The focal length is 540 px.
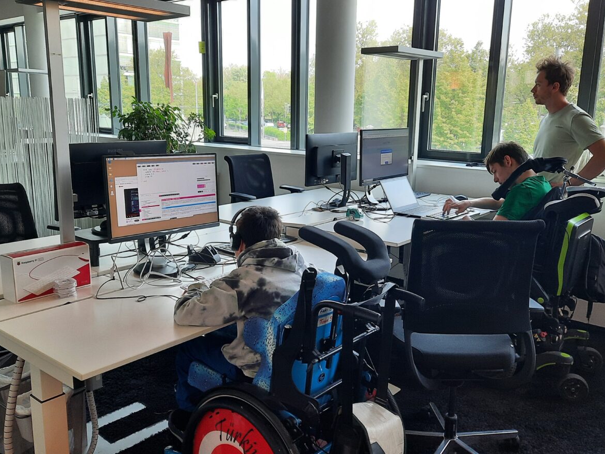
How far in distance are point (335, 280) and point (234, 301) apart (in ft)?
1.04

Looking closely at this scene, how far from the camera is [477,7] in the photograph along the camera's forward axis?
4.06 m

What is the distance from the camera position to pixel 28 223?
3.03 meters

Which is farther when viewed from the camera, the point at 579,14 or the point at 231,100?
the point at 231,100

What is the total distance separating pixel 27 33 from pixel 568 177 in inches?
279

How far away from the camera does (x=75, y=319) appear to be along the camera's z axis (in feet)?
5.83

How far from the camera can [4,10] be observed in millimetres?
7635

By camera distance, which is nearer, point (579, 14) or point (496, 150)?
point (496, 150)

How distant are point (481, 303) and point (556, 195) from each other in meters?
0.99

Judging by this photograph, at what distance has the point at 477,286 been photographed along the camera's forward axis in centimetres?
188

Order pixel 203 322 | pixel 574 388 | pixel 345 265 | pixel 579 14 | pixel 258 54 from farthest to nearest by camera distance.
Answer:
pixel 258 54
pixel 579 14
pixel 574 388
pixel 203 322
pixel 345 265

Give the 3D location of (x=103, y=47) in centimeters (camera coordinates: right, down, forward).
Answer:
(-267, -241, 730)

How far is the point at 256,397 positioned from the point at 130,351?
38cm

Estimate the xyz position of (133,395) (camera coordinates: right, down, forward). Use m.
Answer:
(-0.83, 0.83, 2.66)

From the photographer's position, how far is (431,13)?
428cm

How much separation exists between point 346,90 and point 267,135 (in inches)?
57.1

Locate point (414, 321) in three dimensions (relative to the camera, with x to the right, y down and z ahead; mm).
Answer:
(399, 336, 1901)

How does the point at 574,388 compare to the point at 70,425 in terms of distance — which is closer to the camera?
the point at 70,425

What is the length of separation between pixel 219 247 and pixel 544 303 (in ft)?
5.31

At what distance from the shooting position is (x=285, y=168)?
5.16 meters

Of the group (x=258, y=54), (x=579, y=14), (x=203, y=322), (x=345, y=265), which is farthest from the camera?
(x=258, y=54)

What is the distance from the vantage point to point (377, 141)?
3.54 meters

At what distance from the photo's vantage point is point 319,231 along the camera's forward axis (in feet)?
4.78
